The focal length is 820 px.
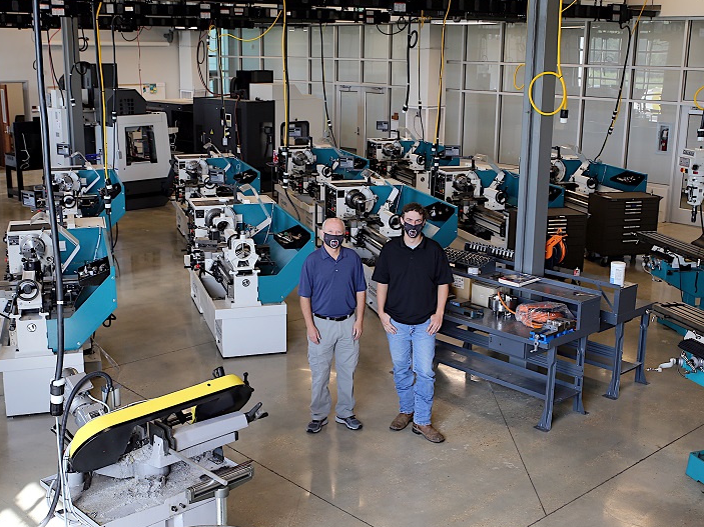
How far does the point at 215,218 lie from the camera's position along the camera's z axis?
6990mm

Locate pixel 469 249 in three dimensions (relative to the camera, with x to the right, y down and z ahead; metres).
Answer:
(0.92, -0.11, 6.45)

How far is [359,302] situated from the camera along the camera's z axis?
517cm

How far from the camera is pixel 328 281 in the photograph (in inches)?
200

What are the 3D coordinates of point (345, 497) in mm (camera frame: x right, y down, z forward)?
(-34, 1327, 4624)

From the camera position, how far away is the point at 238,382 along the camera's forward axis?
3.73m

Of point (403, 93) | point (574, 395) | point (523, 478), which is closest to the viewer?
point (523, 478)

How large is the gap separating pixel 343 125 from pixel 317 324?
528 inches

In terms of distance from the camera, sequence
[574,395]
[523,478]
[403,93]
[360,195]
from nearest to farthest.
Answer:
[523,478] → [574,395] → [360,195] → [403,93]

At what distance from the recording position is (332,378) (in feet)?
20.8

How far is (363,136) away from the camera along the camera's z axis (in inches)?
696

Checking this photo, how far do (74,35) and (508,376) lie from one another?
8.21 metres

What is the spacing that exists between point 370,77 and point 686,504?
1377cm

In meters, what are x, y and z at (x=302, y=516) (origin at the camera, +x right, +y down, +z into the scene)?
(-0.27, 1.37, 4.43)

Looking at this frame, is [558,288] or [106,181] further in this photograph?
[106,181]

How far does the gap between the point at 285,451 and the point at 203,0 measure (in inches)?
180

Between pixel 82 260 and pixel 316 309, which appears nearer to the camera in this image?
pixel 316 309

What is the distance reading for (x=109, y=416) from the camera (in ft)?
10.9

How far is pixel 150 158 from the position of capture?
13.0 metres

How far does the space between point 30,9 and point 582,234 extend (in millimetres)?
7525

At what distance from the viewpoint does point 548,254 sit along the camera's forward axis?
6.52 m

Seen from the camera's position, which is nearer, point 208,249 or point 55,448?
point 55,448

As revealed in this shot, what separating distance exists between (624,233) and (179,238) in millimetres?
5700
